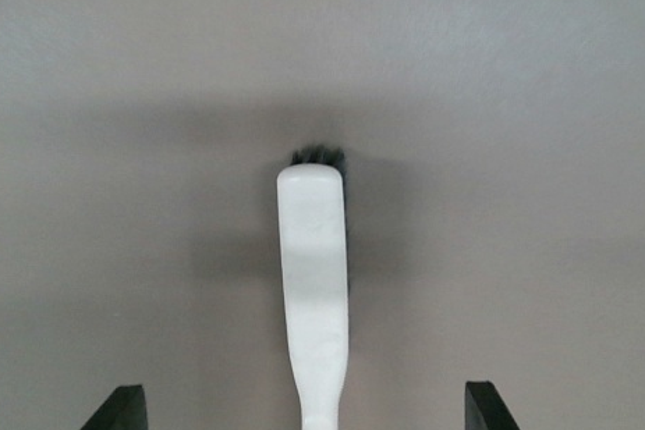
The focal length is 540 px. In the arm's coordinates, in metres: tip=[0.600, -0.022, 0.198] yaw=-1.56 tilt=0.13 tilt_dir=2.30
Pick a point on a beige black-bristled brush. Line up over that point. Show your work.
Beige black-bristled brush: at (314, 277)
Spot straight below the gripper: (346, 246)
Offset right in the picture ≈ -0.018 m
Offset up in the picture ≈ -0.018 m
Picture right, in the arm's axes = (cos(yaw), sin(yaw)) = (cos(-1.56), sin(-1.56)) = (0.011, -1.000)
Picture up, in the arm's axes = (-sin(yaw), cos(yaw)) = (1.000, 0.011)
Move = offset right × picture right + offset up × picture up = -0.018 × (0.011, -1.000) + (-0.018) × (1.000, 0.011) = (-0.018, 0.018) m
New position = tip + move = (0.600, -0.022) + (-0.018, 0.018) = (0.582, -0.004) m
Distance to move = √((-0.018)² + 0.018²) = 0.025 m
Lined up already (within 0.02 m)? 0.025 ≥ 0.02, so no
